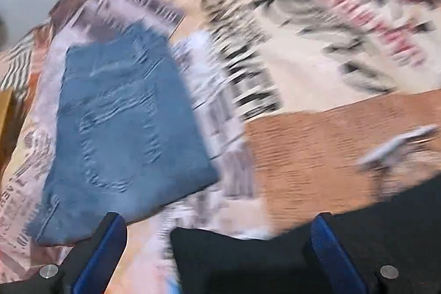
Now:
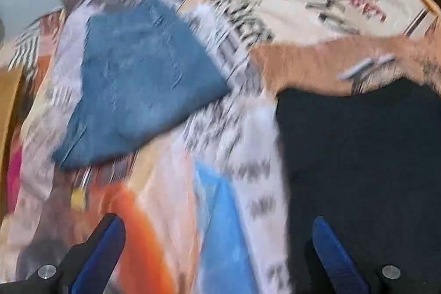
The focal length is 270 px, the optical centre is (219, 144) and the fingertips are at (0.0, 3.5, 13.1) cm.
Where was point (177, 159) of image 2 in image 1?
[149, 265]
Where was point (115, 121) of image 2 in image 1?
[88, 197]
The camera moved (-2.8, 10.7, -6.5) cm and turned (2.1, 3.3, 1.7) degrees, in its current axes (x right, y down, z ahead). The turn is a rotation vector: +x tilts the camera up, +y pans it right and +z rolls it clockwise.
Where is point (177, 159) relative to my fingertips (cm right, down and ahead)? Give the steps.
Match in image 1: (149, 265)
Lens distortion: too large to triangulate
Depth ~ 28.4 cm
Right of the camera = (x - centre x) * depth / focal length = (177 - 219) * 28.4 / 270 = -4.4 cm
Down from the camera = (y - centre y) * depth / focal length = (159 - 144) * 28.4 / 270 = 1.6 cm
Offset = (right, down, depth) - fingertips = (-4.4, 1.6, 28.4) - (0.0, 3.5, 13.1) = (-4.4, -1.9, 15.3) cm
Between the fingers? no
